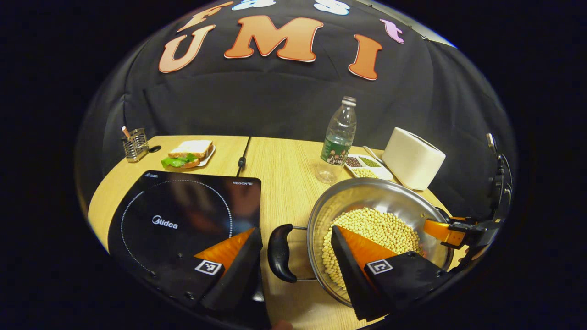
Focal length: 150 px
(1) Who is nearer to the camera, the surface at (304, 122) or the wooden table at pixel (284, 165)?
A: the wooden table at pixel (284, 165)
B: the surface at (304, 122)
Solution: A
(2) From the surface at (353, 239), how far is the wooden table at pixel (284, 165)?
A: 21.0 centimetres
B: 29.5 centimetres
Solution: B
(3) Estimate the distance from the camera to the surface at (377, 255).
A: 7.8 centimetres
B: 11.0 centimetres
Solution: A
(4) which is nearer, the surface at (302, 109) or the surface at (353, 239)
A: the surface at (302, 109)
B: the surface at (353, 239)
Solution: B
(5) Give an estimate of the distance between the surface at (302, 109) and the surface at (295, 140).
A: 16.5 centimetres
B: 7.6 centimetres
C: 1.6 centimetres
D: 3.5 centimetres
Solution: A
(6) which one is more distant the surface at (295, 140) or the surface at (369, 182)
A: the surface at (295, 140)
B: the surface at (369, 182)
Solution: A
